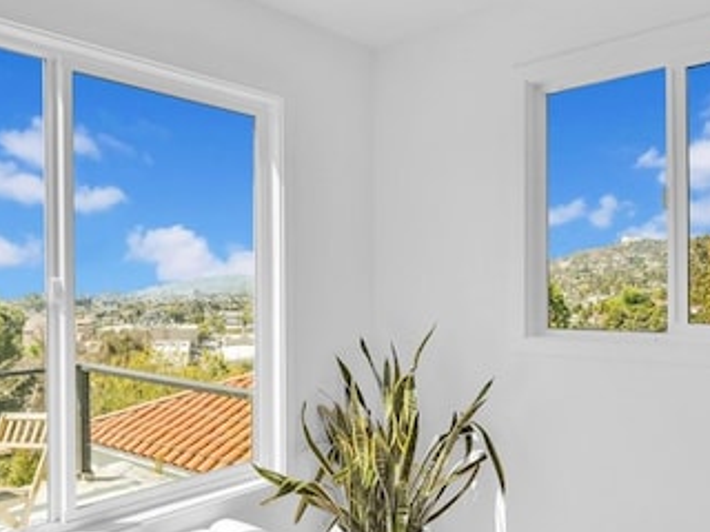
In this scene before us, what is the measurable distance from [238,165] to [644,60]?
5.26ft

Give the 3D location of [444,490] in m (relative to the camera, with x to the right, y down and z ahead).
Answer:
(0.39, 1.00, 2.99)

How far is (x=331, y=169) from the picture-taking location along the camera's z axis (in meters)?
3.16

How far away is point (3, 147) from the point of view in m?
2.07

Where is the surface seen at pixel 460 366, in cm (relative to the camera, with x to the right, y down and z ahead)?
(45, 45, 303)

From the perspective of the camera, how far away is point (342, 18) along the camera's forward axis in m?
3.00

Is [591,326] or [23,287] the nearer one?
[23,287]

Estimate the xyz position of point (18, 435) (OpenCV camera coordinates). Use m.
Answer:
(-1.12, 0.56, 2.08)

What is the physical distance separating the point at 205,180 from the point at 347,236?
799 mm

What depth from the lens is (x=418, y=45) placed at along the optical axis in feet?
10.5

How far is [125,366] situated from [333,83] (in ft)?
5.37

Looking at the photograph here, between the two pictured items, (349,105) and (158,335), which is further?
(349,105)

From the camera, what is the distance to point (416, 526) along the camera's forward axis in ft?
9.10

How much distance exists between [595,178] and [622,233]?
253mm

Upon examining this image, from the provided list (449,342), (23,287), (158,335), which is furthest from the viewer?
(449,342)

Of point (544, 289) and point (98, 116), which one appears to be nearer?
point (98, 116)

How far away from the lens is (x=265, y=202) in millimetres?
2928

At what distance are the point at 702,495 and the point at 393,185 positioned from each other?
5.82ft

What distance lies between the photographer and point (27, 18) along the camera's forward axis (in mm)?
2015

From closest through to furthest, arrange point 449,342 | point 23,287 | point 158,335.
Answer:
point 23,287, point 158,335, point 449,342

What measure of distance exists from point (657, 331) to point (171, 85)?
208 centimetres

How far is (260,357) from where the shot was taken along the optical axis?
2.93 m

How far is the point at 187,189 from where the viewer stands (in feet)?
8.68
